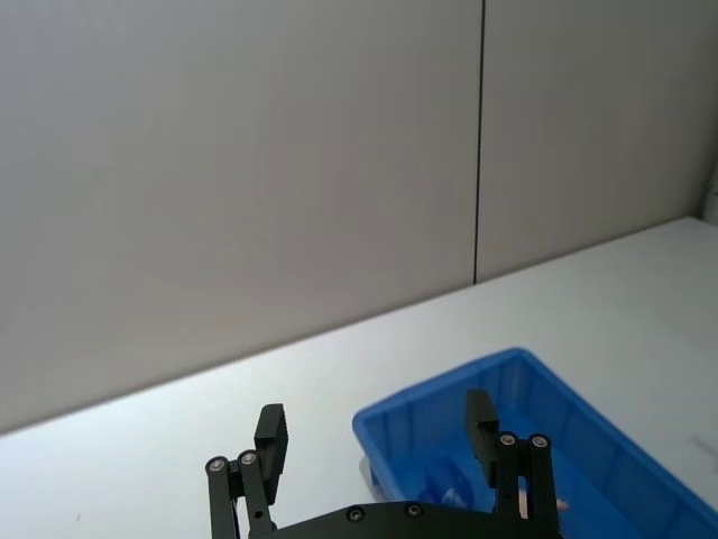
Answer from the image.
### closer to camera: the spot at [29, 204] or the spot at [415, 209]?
spot at [29, 204]

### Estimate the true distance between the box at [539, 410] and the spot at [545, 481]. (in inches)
10.8

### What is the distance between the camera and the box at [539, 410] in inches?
15.5

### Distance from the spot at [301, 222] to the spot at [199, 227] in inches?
4.2

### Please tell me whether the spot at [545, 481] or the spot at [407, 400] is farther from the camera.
spot at [407, 400]

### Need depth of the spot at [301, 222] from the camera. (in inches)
19.4

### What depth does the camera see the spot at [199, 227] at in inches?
17.7

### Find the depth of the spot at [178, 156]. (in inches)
16.4

